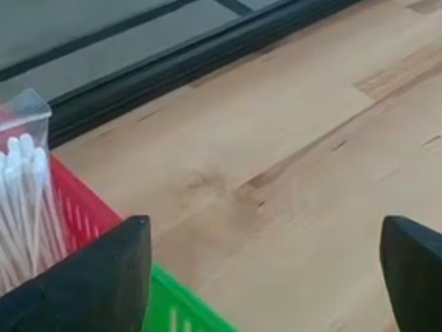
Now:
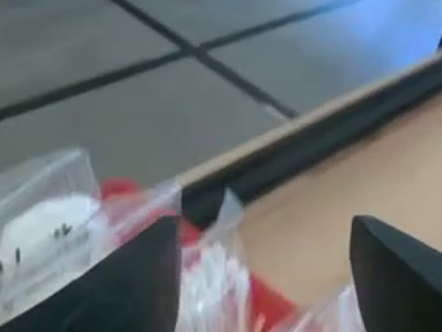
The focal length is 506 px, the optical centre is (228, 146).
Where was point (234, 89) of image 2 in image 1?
hidden
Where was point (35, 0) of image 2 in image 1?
out of view
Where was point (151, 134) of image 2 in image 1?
hidden
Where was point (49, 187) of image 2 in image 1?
out of view
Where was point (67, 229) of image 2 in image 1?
out of view
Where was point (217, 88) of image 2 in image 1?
hidden
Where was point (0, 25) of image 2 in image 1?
out of view
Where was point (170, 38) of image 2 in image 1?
out of view
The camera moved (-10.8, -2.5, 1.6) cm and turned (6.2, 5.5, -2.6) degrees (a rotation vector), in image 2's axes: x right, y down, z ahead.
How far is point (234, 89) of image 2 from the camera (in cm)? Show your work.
Match in image 1: hidden, so can't triangulate
Depth by eye ≈ 202.7 cm
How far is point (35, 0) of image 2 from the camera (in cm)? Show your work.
Match in image 1: out of view, so can't triangulate
Depth by eye ≈ 256.1 cm
